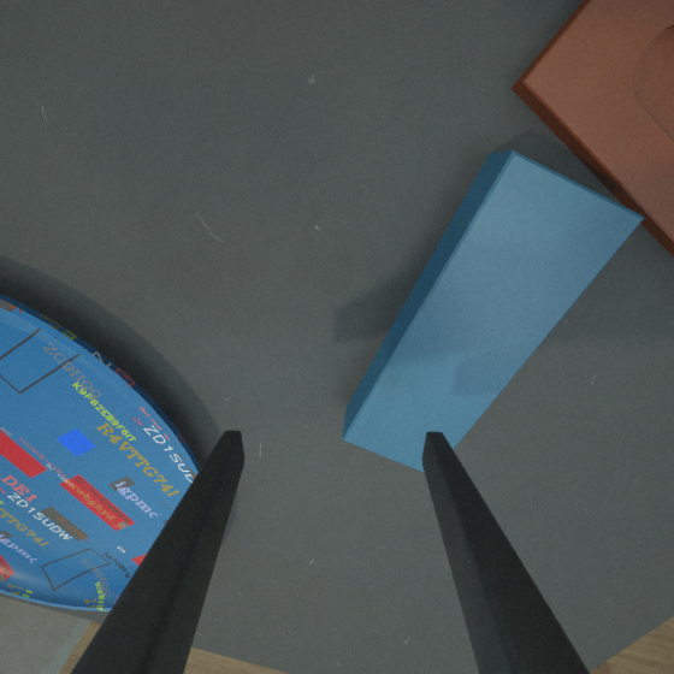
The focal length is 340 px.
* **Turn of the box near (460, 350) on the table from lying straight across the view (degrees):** 67
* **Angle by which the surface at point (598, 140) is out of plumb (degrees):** 90
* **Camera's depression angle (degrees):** 63
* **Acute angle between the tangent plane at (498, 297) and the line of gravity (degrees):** 90
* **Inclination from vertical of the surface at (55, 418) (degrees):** 90
